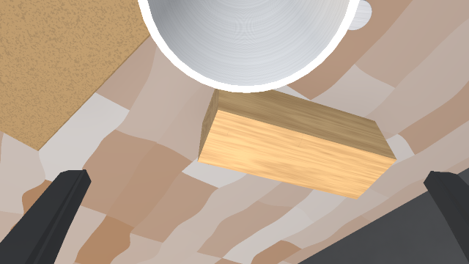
(1) Are my finger tips less than 9.3cm off from the coin?
Solution: no
(2) Find the distance between the block at [293, 141] and the camera. Answer in a sentence.
Solution: The range from the camera to the block at [293, 141] is 20.9cm.
(3) Do you know how far the fingertips are from the box at [59, 59]? Tell me briefly.
Solution: Distance from the fingertips to the box at [59, 59]: 13.6cm.
